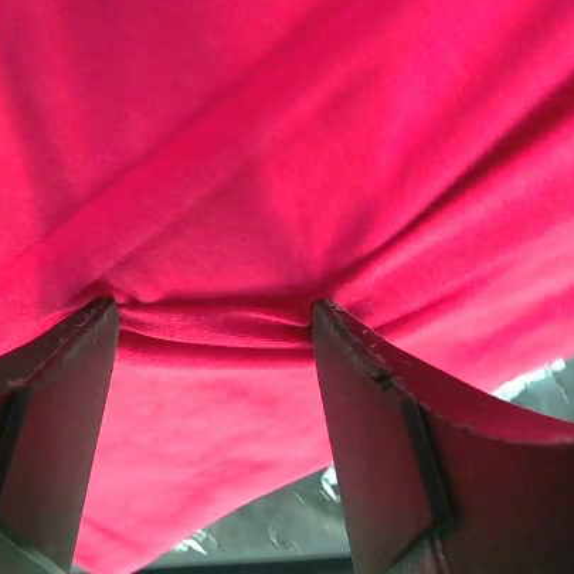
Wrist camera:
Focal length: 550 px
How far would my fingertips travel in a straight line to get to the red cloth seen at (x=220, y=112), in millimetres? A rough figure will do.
Roughly 56 millimetres.
